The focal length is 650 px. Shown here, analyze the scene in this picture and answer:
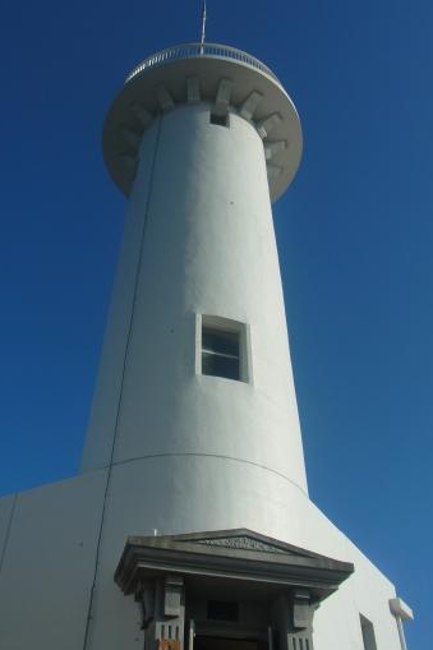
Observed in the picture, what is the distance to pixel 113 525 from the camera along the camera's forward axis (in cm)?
985

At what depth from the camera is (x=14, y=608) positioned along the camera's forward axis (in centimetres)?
938

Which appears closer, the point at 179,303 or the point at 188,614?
the point at 188,614

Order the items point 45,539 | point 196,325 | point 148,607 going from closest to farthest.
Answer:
point 148,607 < point 45,539 < point 196,325

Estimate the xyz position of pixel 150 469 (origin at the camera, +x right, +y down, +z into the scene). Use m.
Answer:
(-1.07, 2.31, 10.41)

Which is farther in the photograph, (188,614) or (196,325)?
(196,325)

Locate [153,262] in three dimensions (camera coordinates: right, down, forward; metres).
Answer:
(-1.34, -1.34, 14.02)

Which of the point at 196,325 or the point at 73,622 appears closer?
the point at 73,622

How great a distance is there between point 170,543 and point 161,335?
4.76m

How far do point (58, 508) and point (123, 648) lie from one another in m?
2.63

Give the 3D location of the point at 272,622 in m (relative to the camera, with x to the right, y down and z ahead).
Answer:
(0.79, 4.20, 9.12)

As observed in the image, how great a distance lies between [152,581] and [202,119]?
12.9m

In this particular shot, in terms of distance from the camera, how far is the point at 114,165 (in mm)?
20819

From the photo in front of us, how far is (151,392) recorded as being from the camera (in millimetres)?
11545

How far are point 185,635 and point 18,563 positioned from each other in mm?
2941

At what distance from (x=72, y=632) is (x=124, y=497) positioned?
2076 millimetres

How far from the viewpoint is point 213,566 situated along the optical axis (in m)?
8.55

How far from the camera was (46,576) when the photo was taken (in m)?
9.59

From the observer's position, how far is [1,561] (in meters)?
10.1

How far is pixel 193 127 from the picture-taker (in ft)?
57.4

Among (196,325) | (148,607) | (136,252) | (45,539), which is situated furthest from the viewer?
(136,252)

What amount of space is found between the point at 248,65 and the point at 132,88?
336cm

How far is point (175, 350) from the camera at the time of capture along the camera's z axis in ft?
39.6
